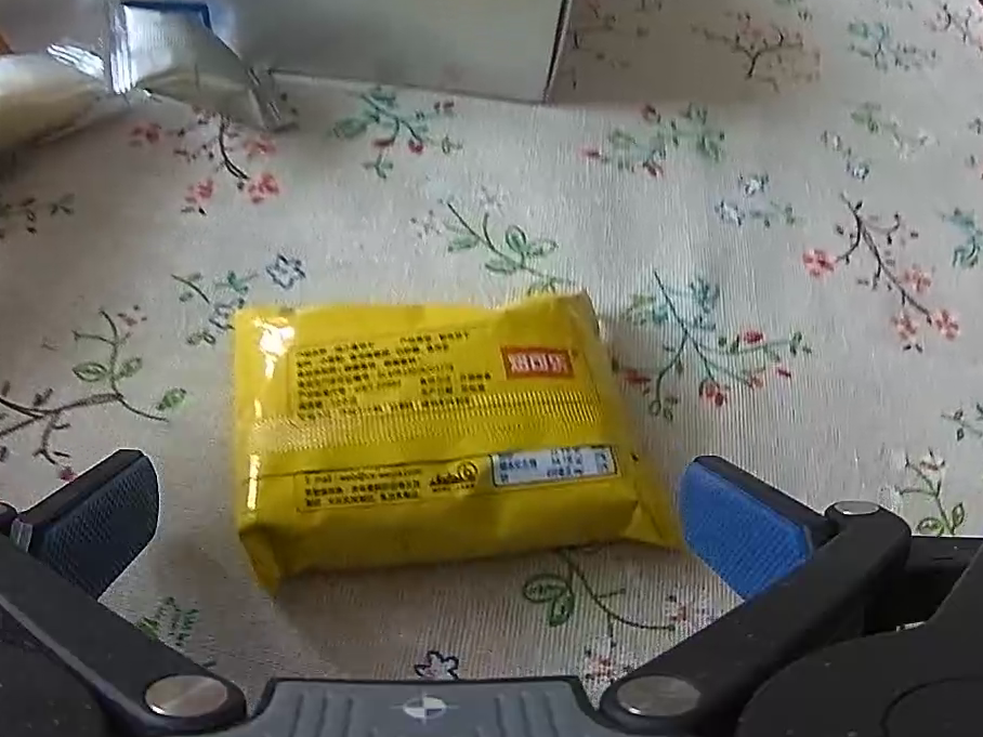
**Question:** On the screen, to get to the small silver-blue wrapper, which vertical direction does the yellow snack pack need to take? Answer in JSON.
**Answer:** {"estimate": "up"}

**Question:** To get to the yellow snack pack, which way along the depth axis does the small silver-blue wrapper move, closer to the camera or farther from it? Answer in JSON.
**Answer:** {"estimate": "closer"}

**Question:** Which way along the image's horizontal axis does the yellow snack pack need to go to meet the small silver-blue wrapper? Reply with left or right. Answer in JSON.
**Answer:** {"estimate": "left"}

